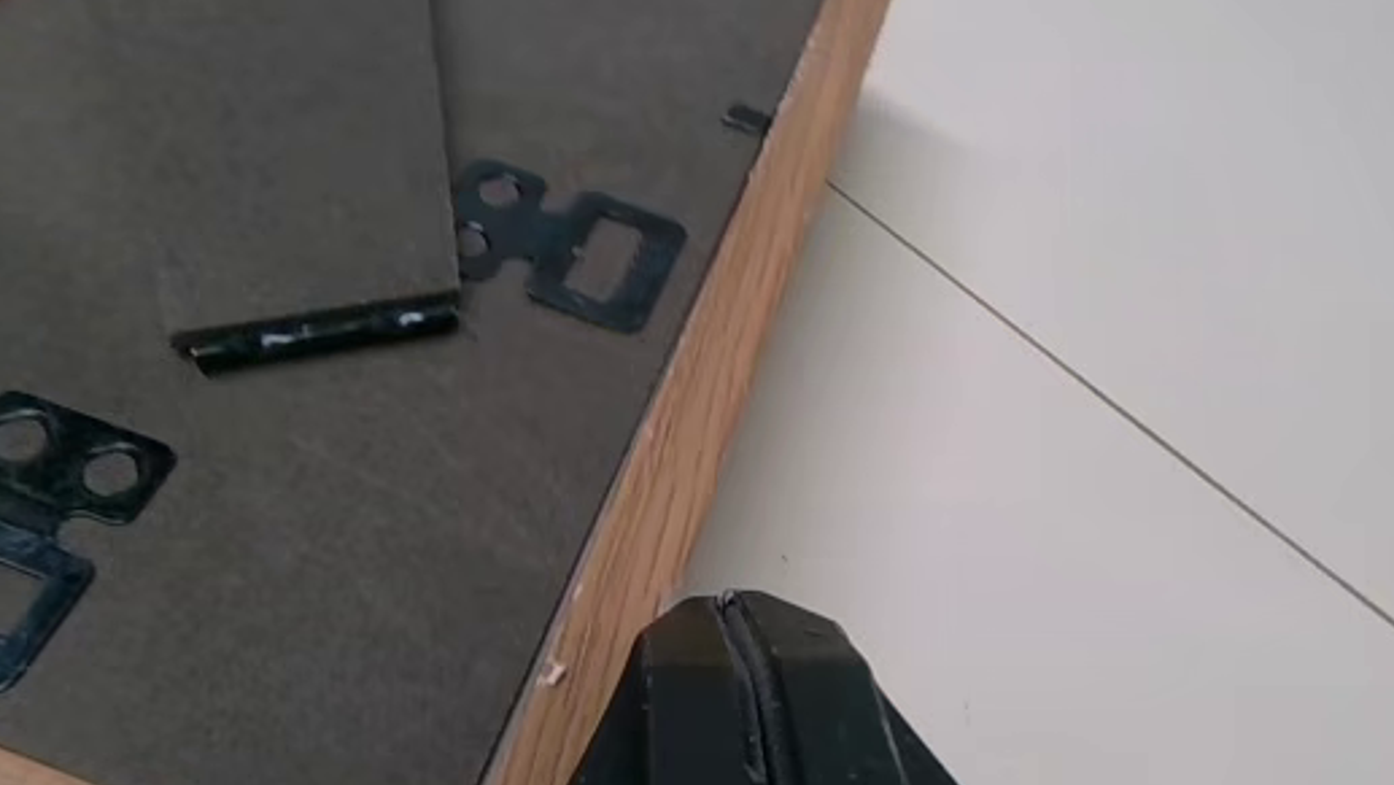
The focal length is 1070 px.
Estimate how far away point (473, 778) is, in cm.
9.9
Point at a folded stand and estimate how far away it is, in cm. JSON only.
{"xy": [284, 106], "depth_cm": 14.2}
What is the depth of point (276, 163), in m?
0.138
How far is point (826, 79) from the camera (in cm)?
16.6
